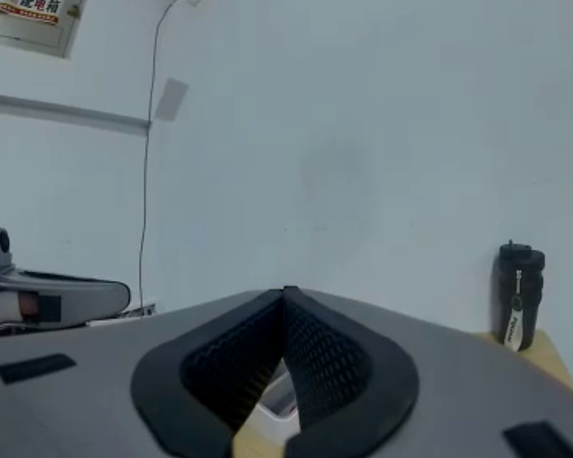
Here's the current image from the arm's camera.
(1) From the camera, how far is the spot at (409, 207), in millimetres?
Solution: Around 472 millimetres.
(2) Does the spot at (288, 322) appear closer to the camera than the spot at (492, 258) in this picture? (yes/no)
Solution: Yes.
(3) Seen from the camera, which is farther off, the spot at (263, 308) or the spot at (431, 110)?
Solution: The spot at (431, 110).
